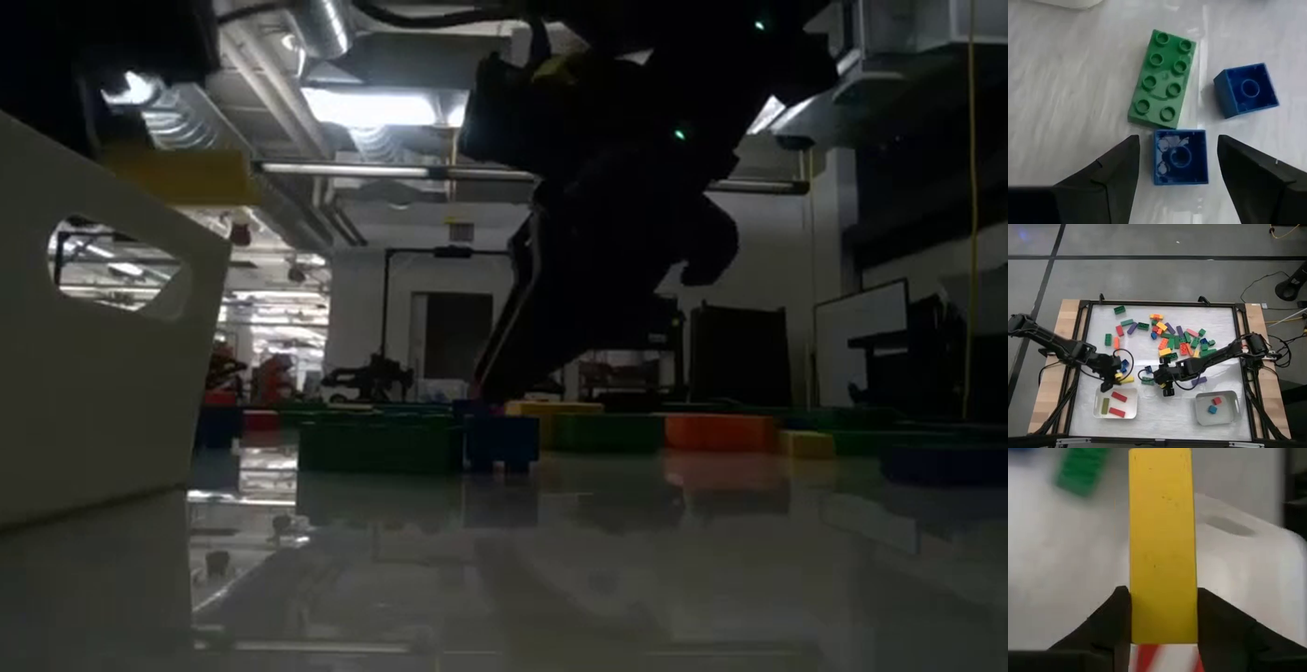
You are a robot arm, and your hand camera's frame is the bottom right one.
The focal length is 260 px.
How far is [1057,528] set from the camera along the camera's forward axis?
20.2 centimetres

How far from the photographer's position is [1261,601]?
24.7 cm

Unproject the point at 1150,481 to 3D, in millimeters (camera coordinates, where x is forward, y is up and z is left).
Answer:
(99, 30, 3)

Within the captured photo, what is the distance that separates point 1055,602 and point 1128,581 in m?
0.065

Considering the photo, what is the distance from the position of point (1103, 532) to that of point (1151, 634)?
0.145 meters

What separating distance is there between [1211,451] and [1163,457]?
0.768ft

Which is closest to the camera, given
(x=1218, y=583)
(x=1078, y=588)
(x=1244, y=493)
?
(x=1078, y=588)

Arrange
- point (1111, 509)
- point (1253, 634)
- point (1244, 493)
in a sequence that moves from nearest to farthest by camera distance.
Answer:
point (1253, 634), point (1111, 509), point (1244, 493)

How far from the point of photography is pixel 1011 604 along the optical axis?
0.176 m

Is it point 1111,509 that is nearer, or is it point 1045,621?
point 1045,621

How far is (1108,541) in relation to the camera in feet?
0.733

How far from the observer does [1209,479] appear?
30.0cm

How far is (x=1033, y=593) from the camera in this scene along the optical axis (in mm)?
185

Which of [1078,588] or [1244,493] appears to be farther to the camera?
[1244,493]

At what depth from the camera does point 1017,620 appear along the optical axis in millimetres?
177

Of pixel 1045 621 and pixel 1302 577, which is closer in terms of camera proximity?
pixel 1045 621

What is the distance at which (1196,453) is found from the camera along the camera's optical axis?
29.5cm

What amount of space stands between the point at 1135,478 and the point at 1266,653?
73mm

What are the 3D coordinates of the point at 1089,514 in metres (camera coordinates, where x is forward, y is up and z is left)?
(0.218, 0.040, 0.059)

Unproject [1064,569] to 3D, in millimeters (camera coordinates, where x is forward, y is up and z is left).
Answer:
(200, -7, 74)

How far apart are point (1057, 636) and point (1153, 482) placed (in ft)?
0.480

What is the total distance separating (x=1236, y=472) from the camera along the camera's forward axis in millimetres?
326

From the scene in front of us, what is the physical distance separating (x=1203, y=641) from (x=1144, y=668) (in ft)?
0.428
